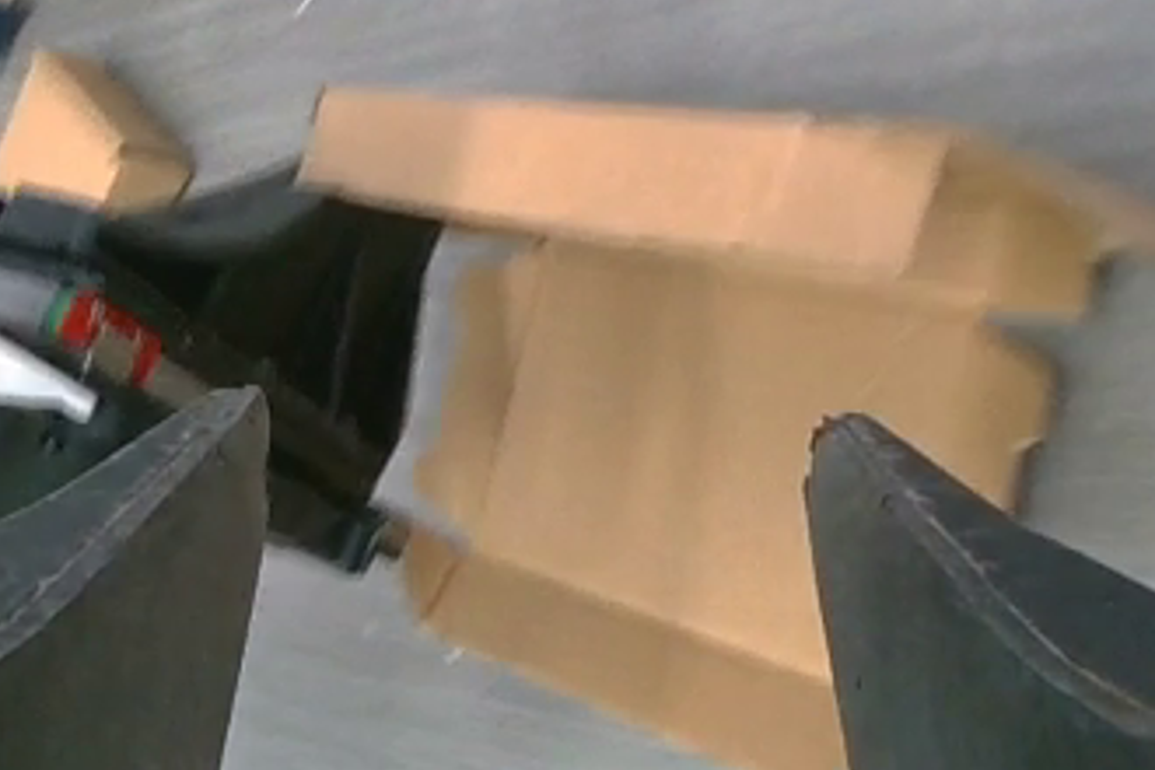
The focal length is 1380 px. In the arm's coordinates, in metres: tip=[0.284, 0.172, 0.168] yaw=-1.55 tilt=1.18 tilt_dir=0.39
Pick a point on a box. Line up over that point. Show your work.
Box: at (82, 138)
Where the gripper would land: (1066, 466)
Offset right in the image ≈ -0.316 m
Offset up in the image ≈ 0.115 m
Image right, in the arm's axes = (cos(yaw), sin(yaw)) = (cos(-1.55), sin(-1.55)) = (0.021, -1.000)
Image up, in the arm's axes = (-sin(yaw), cos(yaw)) = (1.000, 0.021)
Move = offset right × image right + offset up × image up = -0.316 × (0.021, -1.000) + 0.115 × (1.000, 0.021) = (0.108, 0.318) m
Goal = tip + move = (0.284, 0.172) + (0.108, 0.318) = (0.392, 0.490) m
Distance to move = √(0.108² + 0.318²) = 0.336 m
Lined up before the move (within 0.02 m)? 0.336 ≥ 0.02, so no
